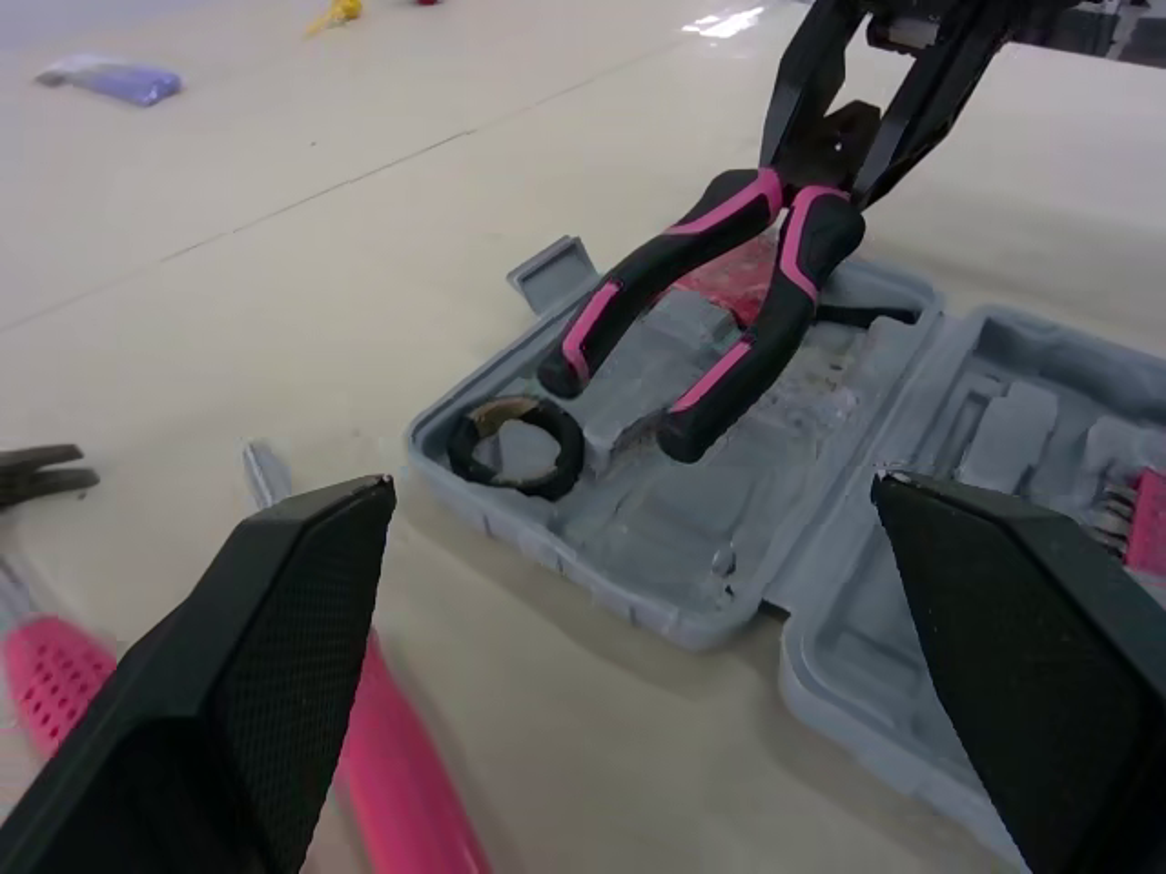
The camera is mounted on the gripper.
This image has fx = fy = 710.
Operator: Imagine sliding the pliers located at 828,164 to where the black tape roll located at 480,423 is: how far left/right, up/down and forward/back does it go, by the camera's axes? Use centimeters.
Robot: 11.4 centimetres left, 8.3 centimetres down, 1.7 centimetres forward
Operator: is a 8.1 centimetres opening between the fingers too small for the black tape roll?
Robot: nope
